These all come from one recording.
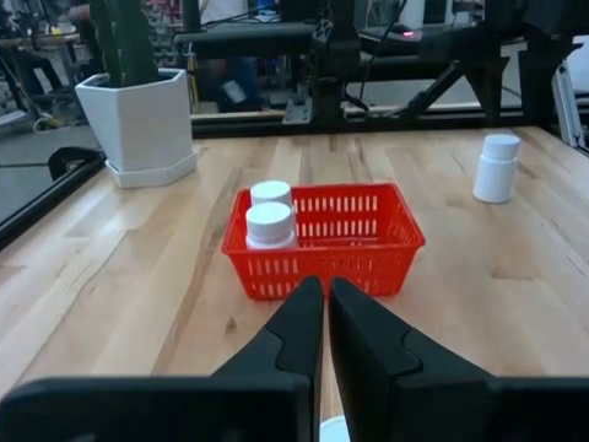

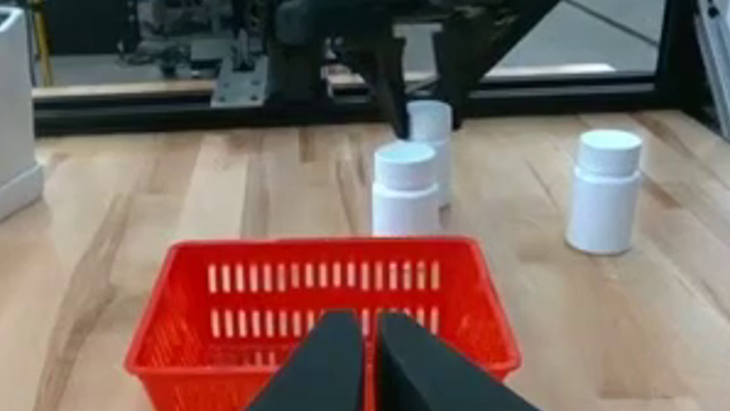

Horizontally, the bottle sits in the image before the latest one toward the right.
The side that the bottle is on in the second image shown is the right.
